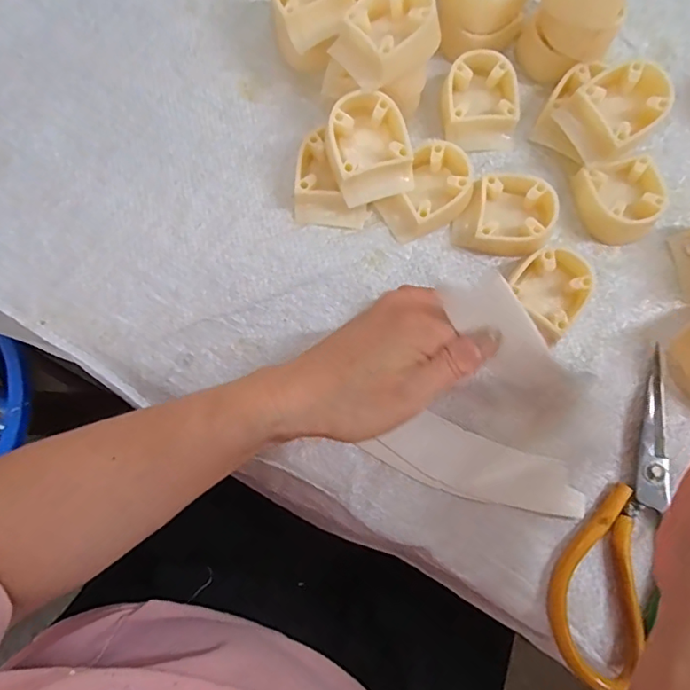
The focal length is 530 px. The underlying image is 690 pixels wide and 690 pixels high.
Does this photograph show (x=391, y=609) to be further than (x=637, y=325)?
Yes

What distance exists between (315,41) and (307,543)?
0.348m

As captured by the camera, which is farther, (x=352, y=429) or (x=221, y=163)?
(x=221, y=163)

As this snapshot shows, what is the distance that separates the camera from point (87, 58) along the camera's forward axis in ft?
1.184

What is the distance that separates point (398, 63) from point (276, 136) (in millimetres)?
93

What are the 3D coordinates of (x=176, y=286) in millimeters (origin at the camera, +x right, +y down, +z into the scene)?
(-106, -37, 336)

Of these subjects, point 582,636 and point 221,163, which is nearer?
point 582,636

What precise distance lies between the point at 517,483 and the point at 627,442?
74 millimetres

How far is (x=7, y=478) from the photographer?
0.251 metres

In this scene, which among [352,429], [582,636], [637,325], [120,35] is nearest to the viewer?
[352,429]

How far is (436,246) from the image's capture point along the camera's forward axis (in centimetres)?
34.6

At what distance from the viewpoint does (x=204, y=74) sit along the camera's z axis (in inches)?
14.34

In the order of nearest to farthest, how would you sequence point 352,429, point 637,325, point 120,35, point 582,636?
1. point 352,429
2. point 582,636
3. point 637,325
4. point 120,35

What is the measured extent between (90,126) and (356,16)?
0.186m

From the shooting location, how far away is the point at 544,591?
30.5cm

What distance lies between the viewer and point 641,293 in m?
0.340

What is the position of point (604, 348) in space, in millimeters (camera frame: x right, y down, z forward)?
(161, 2, 332)

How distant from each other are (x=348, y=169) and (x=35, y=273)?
206 mm

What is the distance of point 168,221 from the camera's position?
344 millimetres

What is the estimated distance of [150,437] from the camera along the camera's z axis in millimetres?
256

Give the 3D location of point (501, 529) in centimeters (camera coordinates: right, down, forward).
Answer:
(9.0, 10.6, 30.8)

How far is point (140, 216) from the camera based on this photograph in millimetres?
344

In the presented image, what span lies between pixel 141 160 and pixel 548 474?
0.325m
